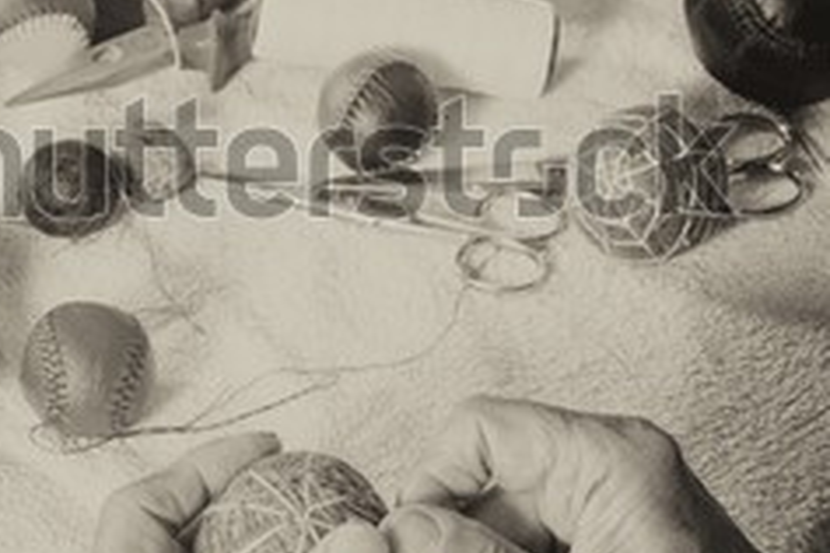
What's the grasp width for the dark brown ball at (x=71, y=190)?

0.037 m

